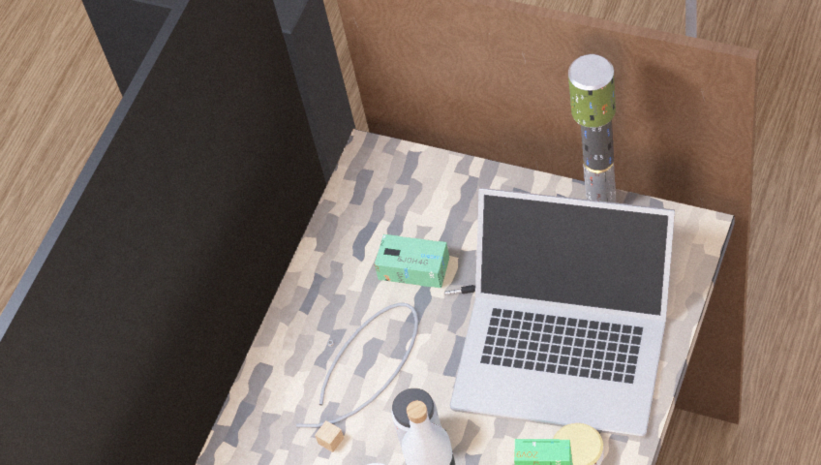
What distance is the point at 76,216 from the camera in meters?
2.66

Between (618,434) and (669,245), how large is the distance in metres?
0.33

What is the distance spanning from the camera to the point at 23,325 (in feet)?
8.48

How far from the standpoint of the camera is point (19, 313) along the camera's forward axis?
8.424ft

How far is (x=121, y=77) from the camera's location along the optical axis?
4.25 meters

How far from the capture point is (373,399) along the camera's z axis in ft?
10.03

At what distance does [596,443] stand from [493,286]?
355 mm

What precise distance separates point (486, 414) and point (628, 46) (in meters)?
0.66

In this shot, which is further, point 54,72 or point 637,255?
point 54,72

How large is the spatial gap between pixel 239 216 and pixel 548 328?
1.977 ft

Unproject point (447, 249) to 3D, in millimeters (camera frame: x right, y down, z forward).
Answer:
(66, 30, 3178)

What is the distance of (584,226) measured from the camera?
119.31 inches

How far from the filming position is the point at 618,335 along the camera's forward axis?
305.6 centimetres

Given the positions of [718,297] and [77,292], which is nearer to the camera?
[77,292]

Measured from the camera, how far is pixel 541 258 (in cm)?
307.4

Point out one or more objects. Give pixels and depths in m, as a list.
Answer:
- box (411,261): 3.147 m
- bottle (425,440): 2.745 m

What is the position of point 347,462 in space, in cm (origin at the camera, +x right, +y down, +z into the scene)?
(-10.6, 38.6, 300.2)

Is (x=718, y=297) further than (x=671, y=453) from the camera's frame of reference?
No
